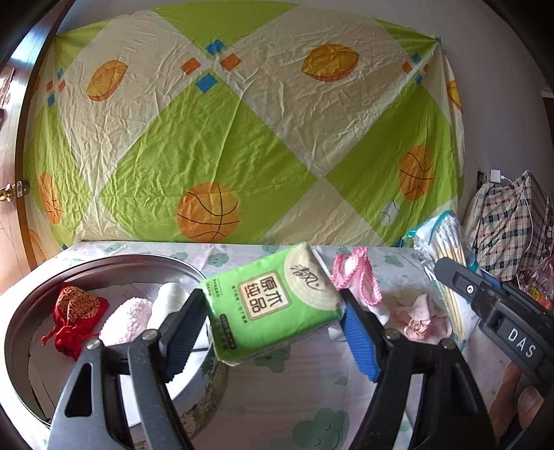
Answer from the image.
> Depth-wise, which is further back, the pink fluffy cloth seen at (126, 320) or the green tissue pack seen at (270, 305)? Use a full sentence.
Checking the pink fluffy cloth seen at (126, 320) against the green tissue pack seen at (270, 305), the farther from the camera turns out to be the pink fluffy cloth.
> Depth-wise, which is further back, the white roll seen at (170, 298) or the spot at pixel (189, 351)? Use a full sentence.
Checking the white roll seen at (170, 298) against the spot at pixel (189, 351), the farther from the camera turns out to be the white roll seen at (170, 298).
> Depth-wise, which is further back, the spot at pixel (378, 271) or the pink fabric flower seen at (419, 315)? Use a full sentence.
Checking the spot at pixel (378, 271) against the pink fabric flower seen at (419, 315), the farther from the camera turns out to be the spot at pixel (378, 271).
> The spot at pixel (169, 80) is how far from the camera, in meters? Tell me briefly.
The spot at pixel (169, 80) sits 0.333 meters from the camera.
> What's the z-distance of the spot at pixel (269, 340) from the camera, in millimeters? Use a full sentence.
In this image, the depth of the spot at pixel (269, 340) is roughly 89 millimeters.
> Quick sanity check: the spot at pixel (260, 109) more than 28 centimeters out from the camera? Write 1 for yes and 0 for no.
1
